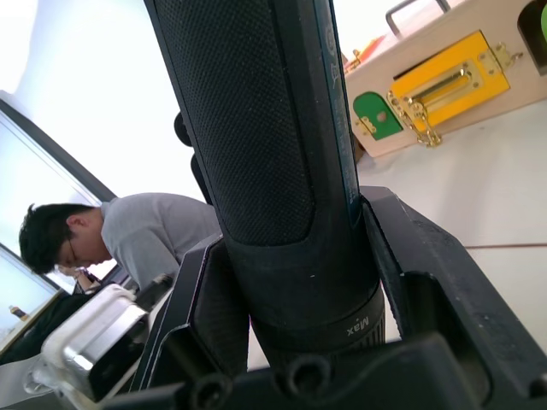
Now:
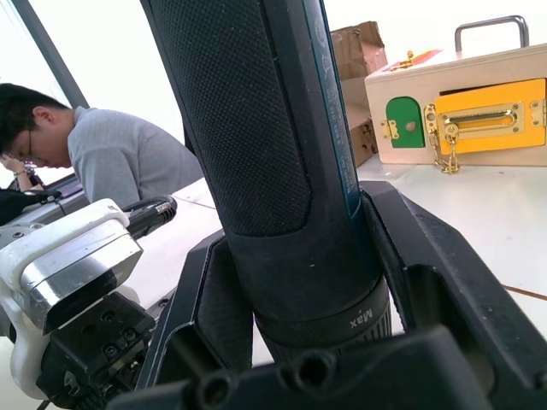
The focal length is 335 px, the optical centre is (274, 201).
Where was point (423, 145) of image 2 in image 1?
[401, 129]
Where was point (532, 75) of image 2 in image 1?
[467, 32]
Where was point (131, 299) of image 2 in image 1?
hidden
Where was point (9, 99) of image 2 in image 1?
[46, 219]
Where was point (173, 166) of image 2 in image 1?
[199, 225]
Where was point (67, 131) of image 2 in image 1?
[99, 229]
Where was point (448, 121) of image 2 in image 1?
[411, 101]
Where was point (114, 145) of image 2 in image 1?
[140, 226]
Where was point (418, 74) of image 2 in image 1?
[369, 68]
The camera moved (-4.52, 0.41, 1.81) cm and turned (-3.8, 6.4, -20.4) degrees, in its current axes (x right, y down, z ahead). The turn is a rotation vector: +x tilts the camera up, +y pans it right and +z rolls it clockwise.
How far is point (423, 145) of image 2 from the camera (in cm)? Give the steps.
Match in image 1: (401, 129)
Lens distortion: small
Without the rotation = (401, 129) rotated by (3.8, -6.4, 20.4) degrees = (382, 150)
Disparity in x = 382 − 423 = -41 px
Pixels from centre = 382 − 274 = 108 px
Depth = (focal length × move right − pixels from centre × move ahead) ÷ disparity = (335 × (-4.52) − 108 × 1.81) ÷ (-41) = (-1514.2 − 195.48) ÷ (-41) = -1709.68 ÷ (-41) = 41.7 cm
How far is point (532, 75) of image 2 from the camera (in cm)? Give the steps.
Match in image 1: (467, 32)
Lens distortion: small
Without the rotation = (467, 32) rotated by (3.8, -6.4, 20.4) degrees = (473, 85)
Disparity in x = 473 − 532 = -59 px
Pixels from centre = 473 − 274 = 199 px
Depth = (focal length × move right − pixels from centre × move ahead) ÷ disparity = (335 × (-4.52) − 199 × 1.81) ÷ (-59) = (-1514.2 − 360.19) ÷ (-59) = -1874.39 ÷ (-59) = 31.8 cm
